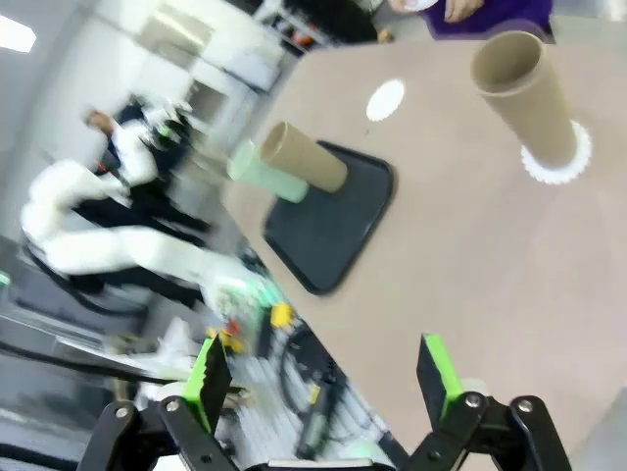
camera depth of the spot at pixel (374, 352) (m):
0.482
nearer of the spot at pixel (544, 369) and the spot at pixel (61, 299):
spot at pixel (544, 369)
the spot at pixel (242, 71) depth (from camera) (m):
3.763
